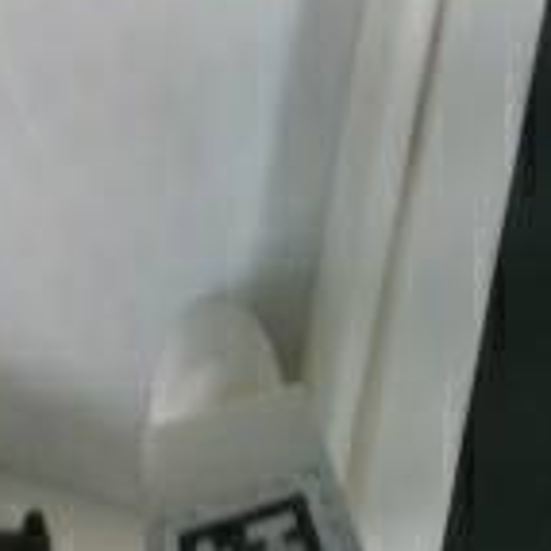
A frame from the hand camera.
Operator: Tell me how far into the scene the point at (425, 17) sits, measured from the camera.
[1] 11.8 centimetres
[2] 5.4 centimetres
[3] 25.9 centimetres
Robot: 1
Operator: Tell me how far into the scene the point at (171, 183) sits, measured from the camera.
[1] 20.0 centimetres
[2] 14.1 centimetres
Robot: 2
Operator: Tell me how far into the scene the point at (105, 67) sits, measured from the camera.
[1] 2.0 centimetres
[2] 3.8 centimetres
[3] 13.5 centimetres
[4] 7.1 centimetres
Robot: 3
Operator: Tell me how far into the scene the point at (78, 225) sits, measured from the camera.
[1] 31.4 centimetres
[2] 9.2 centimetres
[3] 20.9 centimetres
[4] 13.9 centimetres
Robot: 4
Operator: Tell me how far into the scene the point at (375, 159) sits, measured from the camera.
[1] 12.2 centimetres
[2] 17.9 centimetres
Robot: 1
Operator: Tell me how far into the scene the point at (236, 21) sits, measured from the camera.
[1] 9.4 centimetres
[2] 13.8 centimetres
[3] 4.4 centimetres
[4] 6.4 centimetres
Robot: 2
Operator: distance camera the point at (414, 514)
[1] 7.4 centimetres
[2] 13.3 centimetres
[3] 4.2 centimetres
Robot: 2
